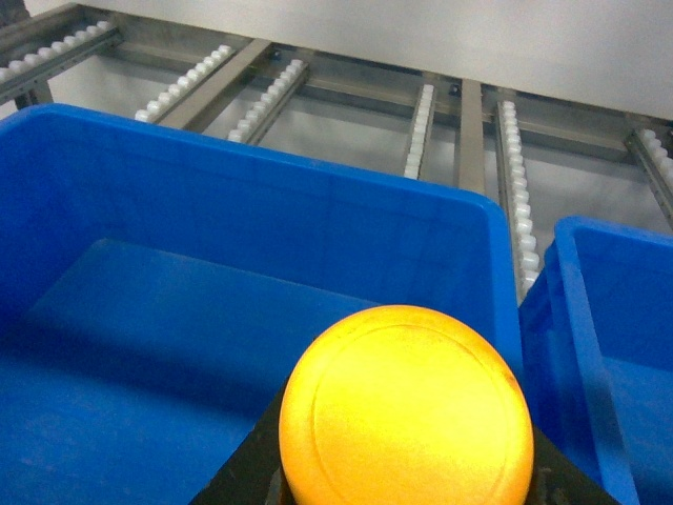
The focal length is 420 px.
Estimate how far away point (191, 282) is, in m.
0.45
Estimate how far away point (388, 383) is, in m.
0.07
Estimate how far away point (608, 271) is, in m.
0.36
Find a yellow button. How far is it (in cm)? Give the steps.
Location: (405, 411)
Opposite edges: (281, 405), (526, 405)
Size in pixels = 526 - 281 = 245 px
Real size ~ 4.0 cm
Distance from the camera = focal length * real size / size in pixels = 420 * 4.0 / 245 = 6.9 cm
